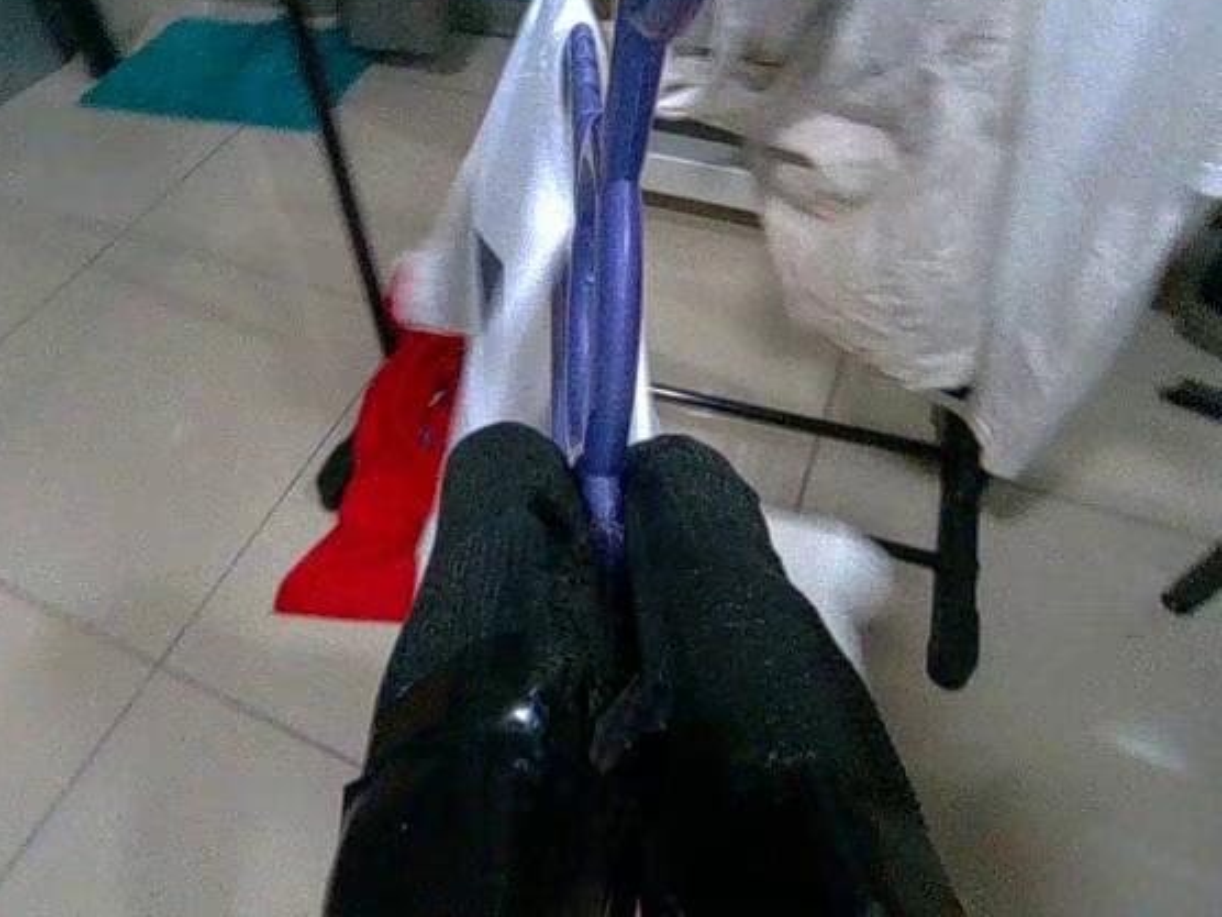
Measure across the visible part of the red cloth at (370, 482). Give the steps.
Physical size ≈ 31.6 cm
Opposite edges: (340, 616), (405, 329)
Apparent size = √((405 − 340)² + (616 − 329)²) = 294 px
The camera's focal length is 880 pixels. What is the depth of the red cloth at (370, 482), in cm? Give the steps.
Distance from the camera = focal length × physical size ÷ apparent size = 880 × 31.6 ÷ 294 = 94.6 cm
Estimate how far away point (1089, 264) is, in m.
0.549
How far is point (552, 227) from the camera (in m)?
0.147
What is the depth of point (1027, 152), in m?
0.504
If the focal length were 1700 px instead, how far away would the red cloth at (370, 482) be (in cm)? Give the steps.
Distance from the camera = focal length × physical size ÷ apparent size = 1700 × 31.6 ÷ 294 = 182.7 cm
